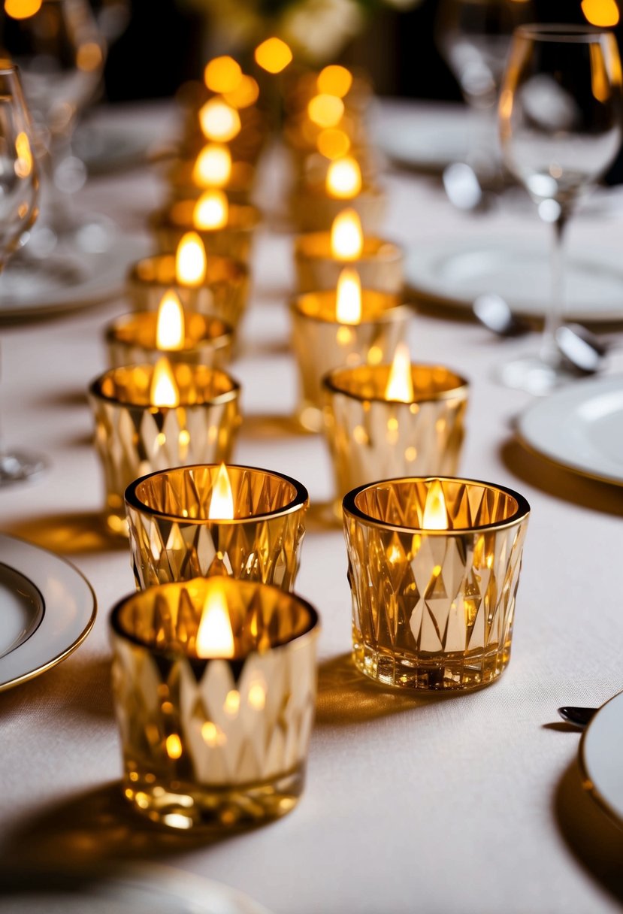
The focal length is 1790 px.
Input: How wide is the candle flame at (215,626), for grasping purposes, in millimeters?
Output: 12 mm
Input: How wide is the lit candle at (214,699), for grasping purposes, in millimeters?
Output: 71 mm
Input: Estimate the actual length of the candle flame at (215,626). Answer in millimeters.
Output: 28 mm
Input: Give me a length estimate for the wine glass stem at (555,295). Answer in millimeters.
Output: 89 mm
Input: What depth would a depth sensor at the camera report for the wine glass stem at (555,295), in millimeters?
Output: 1038 mm
